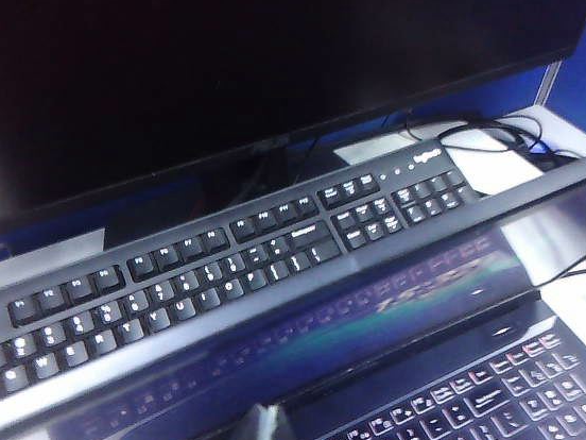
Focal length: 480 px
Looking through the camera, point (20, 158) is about 273mm away.
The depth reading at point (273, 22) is 282mm.
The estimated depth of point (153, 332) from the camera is 355mm.
